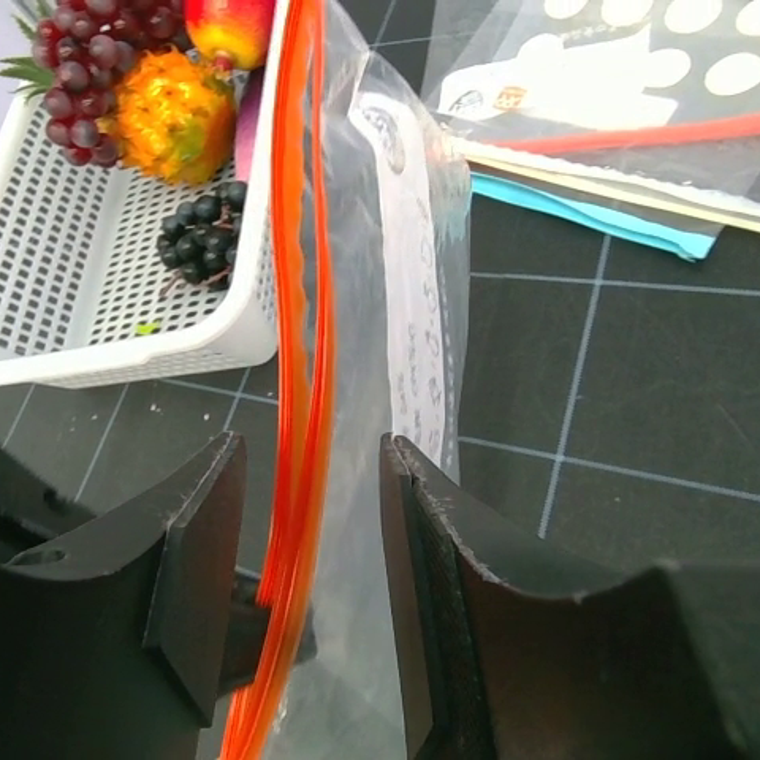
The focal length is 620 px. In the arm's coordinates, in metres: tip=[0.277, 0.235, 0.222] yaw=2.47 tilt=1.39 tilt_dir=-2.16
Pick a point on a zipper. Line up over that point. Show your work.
Zipper: pixel (320, 317)
Where the gripper would land: (330, 470)
Gap right in the picture ~ 0.002 m
Gap up in the picture ~ 0.039 m
Picture right, in the arm's axes = (cos(yaw), sin(yaw)) = (cos(2.47), sin(2.47)) = (-0.783, 0.622)
Picture up, in the arm's axes = (-sin(yaw), cos(yaw)) = (-0.622, -0.783)
Move = gap right * picture right + gap up * picture up = 0.002 * (-0.783, 0.622) + 0.039 * (-0.622, -0.783) = (-0.026, -0.029) m
New position = tip + move = (0.277, 0.235) + (-0.026, -0.029) = (0.251, 0.206) m
Distance to move = sqrt((-0.026)**2 + (-0.029)**2) = 0.039 m
Lined up to begin with (within 0.02 m)? 0.039 >= 0.02, so no
